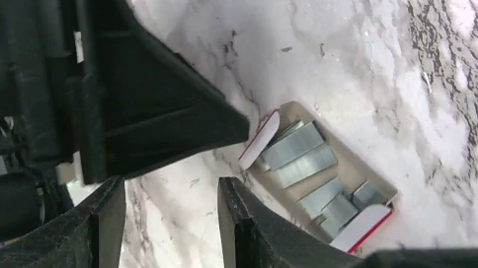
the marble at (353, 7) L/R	right
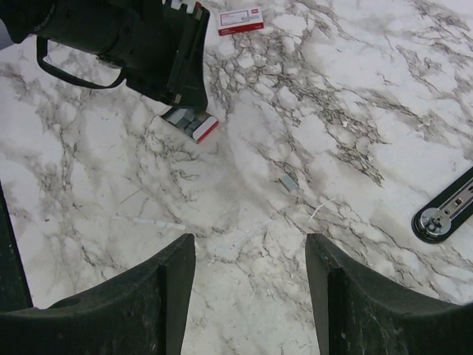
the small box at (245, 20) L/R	left
